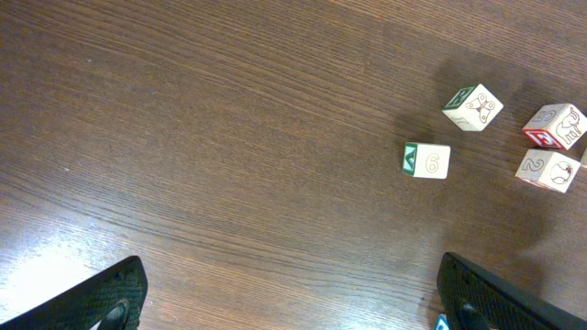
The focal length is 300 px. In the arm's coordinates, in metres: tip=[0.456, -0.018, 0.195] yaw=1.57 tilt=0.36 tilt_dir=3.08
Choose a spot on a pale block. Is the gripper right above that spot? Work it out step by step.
Pale block: at (547, 170)
Where the gripper would land: (288, 180)
Gap right in the image ≈ 0.238 m
Gap up in the image ≈ 0.015 m
Image right, in the arm's axes = (cos(yaw), sin(yaw)) = (cos(1.57), sin(1.57)) = (0.001, 1.000)
Image up, in the arm's axes = (-sin(yaw), cos(yaw)) = (-1.000, 0.001)
Move = gap right × image right + gap up × image up = 0.238 × (0.001, 1.000) + 0.015 × (-1.000, 0.001) = (-0.015, 0.238) m
Target = tip + move = (0.456, -0.018) + (-0.015, 0.238) = (0.441, 0.220) m
Length of the move = √((-0.015)² + 0.238²) = 0.238 m
Lined up (within 0.02 m)? 0.238 ≥ 0.02, so no
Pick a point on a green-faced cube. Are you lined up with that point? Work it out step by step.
Green-faced cube: at (473, 106)
Where the gripper would land: (288, 180)
Gap right in the image ≈ 0.163 m
Gap up in the image ≈ 0.071 m
Image right, in the arm's axes = (cos(yaw), sin(yaw)) = (cos(1.57), sin(1.57)) = (0.001, 1.000)
Image up, in the arm's axes = (-sin(yaw), cos(yaw)) = (-1.000, 0.001)
Move = gap right × image right + gap up × image up = 0.163 × (0.001, 1.000) + 0.071 × (-1.000, 0.001) = (-0.071, 0.163) m
Target = tip + move = (0.456, -0.018) + (-0.071, 0.163) = (0.385, 0.145) m
Length of the move = √((-0.071)² + 0.163²) = 0.178 m
Lined up (within 0.02 m)? 0.178 ≥ 0.02, so no
